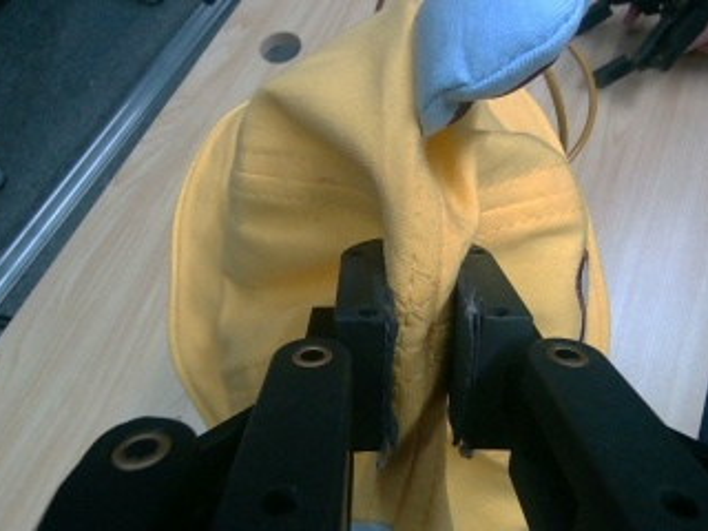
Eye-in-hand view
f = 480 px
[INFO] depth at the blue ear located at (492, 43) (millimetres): 81
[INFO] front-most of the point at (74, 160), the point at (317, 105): point at (317, 105)
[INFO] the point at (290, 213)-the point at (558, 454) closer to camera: point at (558, 454)
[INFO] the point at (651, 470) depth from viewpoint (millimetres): 52
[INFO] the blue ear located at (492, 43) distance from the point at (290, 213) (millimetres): 71
